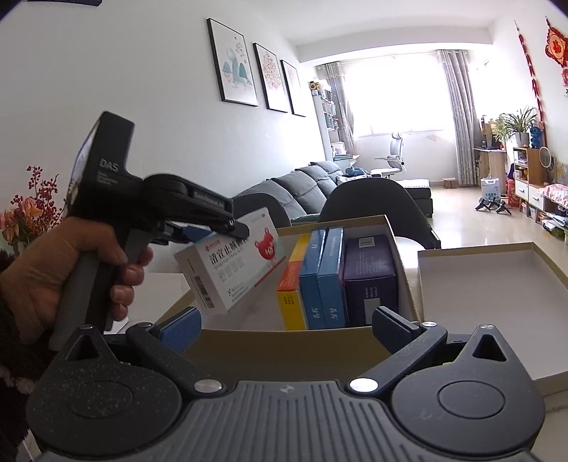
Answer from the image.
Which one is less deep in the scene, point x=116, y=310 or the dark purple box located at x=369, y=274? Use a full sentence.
Comparing point x=116, y=310 and the dark purple box located at x=369, y=274, the smaller distance from the camera belongs to point x=116, y=310.
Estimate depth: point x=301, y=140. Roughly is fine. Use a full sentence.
From the look of it, point x=301, y=140 is 2881 millimetres from the camera.
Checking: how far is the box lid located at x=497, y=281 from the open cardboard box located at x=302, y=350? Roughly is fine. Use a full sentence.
A string stretched from the box lid located at x=497, y=281 to the open cardboard box located at x=302, y=350 would measure 366 millimetres.
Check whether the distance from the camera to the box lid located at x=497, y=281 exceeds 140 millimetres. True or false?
True.
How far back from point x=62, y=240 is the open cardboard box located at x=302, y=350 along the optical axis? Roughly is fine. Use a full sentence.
Compared with point x=62, y=240, the open cardboard box located at x=302, y=350 is farther from the lens by 73 millimetres.
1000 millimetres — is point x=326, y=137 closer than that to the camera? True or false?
False.
